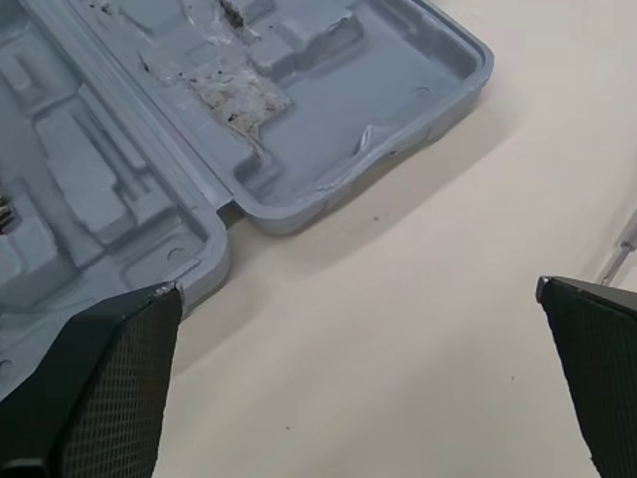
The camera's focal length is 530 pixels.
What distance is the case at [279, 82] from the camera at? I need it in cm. Around 23.7 centimetres.
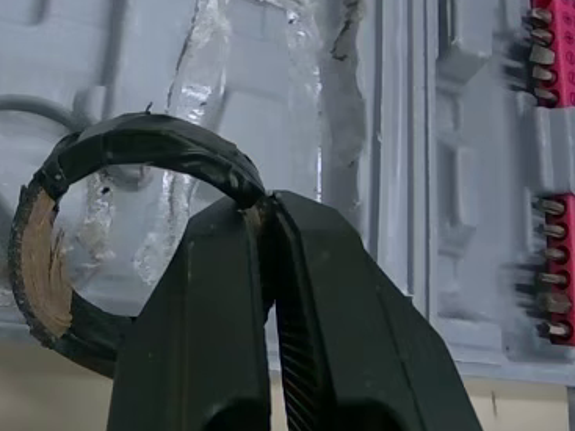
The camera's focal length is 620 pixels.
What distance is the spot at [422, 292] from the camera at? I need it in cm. Around 16.8 centimetres.
